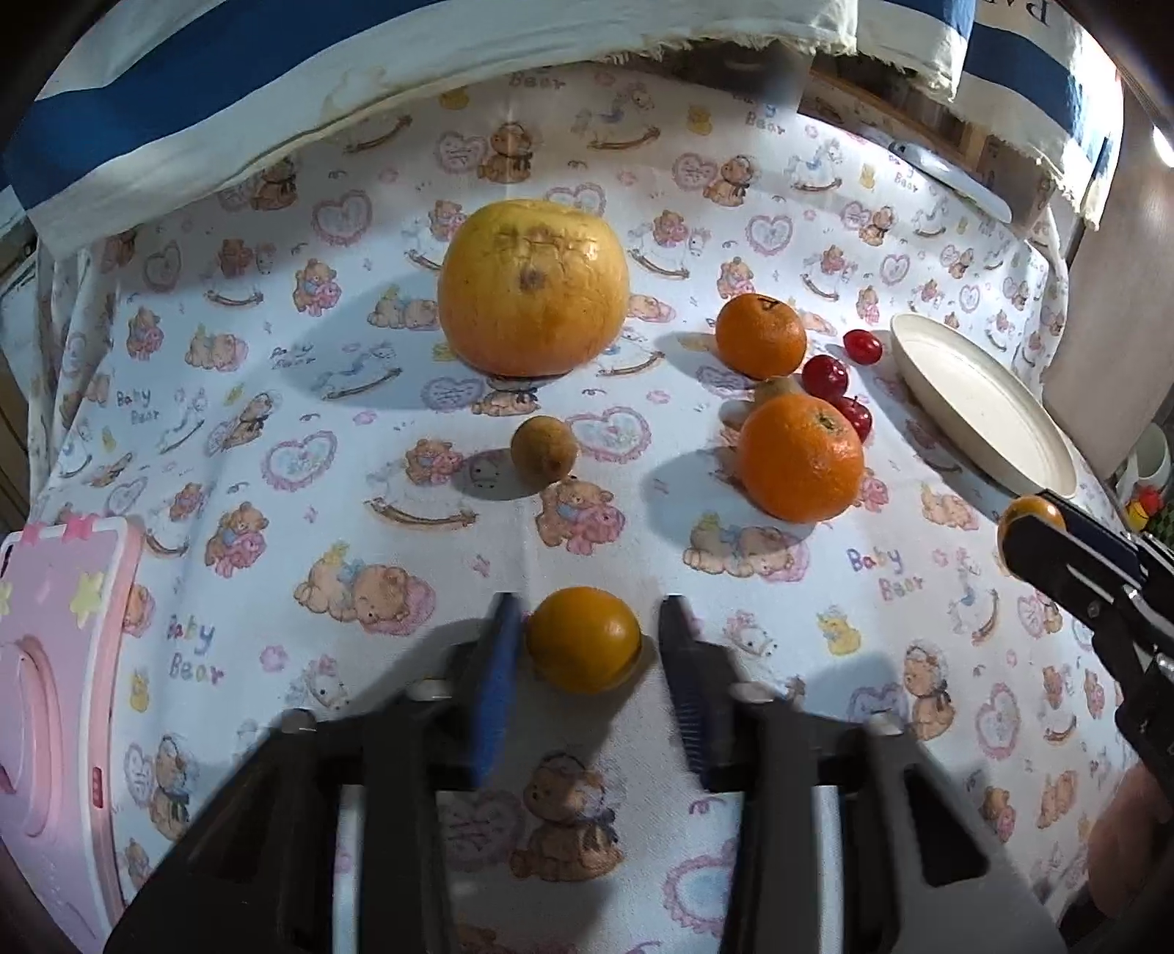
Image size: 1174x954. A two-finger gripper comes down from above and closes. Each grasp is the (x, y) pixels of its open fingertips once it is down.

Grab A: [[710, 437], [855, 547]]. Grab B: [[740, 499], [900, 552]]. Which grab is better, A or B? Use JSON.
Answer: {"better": "A", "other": "slips"}

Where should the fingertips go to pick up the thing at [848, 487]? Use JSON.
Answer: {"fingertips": [[705, 443], [864, 500]]}

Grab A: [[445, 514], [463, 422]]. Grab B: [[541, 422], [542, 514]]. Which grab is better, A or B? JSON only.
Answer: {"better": "B", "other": "misses"}

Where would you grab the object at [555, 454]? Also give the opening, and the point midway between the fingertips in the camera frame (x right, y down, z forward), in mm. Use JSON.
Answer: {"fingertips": [[468, 511], [600, 417]], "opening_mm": 68, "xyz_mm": [-16, -11, 166]}

